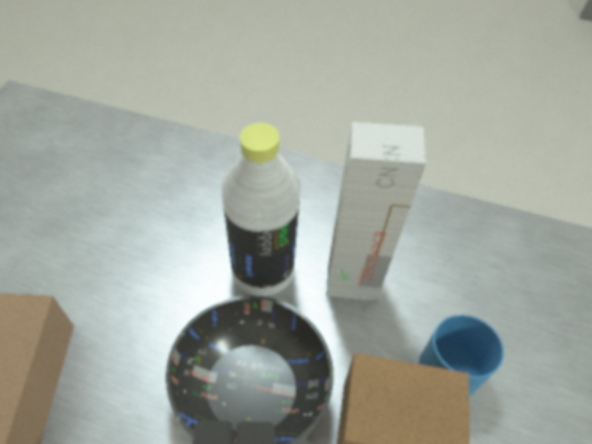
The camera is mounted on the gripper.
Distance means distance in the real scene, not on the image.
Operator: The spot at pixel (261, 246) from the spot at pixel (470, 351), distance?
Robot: 9 inches
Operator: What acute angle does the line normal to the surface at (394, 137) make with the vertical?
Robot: 0°
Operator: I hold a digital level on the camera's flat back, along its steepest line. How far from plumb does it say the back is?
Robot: 53°
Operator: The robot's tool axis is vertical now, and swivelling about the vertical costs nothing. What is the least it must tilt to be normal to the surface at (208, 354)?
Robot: 38°
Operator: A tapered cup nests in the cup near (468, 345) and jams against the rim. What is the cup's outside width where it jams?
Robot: 2 inches
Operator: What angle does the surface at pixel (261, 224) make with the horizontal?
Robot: 89°
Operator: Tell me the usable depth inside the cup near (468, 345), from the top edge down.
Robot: 2 inches
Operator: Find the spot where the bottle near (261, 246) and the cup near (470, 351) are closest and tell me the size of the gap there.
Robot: 6 inches
